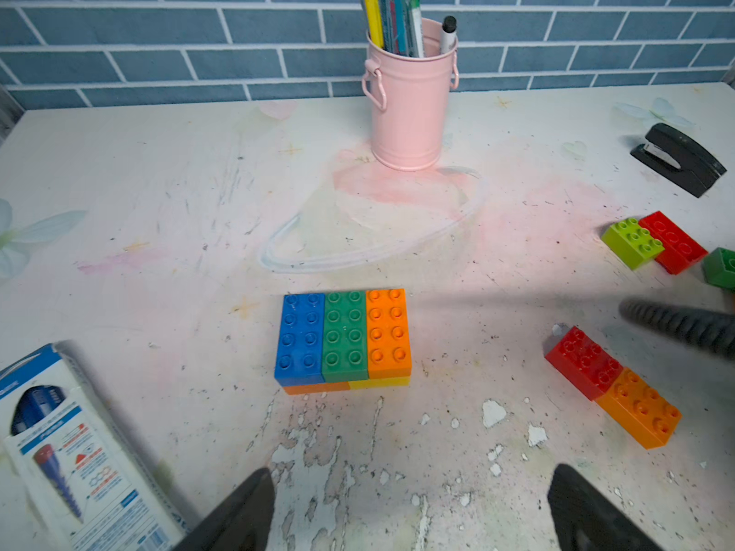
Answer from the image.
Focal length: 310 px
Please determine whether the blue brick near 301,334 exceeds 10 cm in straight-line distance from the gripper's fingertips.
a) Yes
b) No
a
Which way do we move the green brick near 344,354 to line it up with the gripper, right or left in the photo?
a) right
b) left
a
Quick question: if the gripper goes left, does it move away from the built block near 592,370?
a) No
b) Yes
b
